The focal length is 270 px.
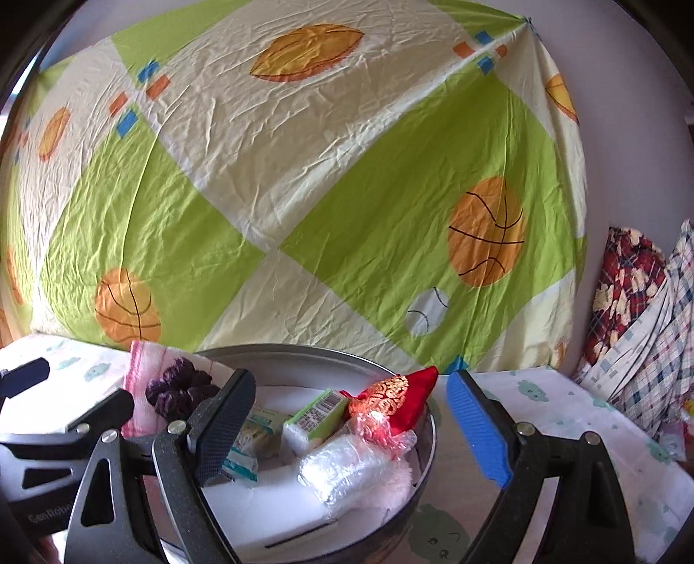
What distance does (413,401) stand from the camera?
0.19 meters

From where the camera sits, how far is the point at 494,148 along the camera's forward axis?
0.31 meters

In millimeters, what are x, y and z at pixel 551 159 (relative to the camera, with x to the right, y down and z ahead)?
(331, -230, 298)

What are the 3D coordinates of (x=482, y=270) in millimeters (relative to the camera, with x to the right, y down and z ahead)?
(192, -42, 350)

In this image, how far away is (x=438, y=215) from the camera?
33.5 centimetres

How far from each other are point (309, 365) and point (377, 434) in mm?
152

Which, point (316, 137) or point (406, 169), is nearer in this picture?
point (316, 137)

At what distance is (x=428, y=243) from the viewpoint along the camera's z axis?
13.53 inches

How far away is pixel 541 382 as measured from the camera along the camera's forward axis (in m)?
0.34

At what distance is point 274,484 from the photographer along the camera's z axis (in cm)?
14.4

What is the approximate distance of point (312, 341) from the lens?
36.9 cm

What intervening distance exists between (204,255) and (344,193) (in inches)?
7.57

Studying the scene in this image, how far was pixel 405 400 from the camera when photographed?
7.44 inches

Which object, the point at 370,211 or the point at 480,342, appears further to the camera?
the point at 480,342

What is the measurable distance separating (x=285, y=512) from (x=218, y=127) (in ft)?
1.30

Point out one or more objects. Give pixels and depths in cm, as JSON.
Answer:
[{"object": "green box", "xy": [317, 417], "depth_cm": 19.8}, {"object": "red pouch", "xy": [404, 399], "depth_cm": 19.0}, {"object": "cotton-swab pack", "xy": [260, 430], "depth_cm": 18.7}]

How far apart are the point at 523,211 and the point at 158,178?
20.73 inches

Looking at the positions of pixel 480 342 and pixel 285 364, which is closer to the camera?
pixel 285 364
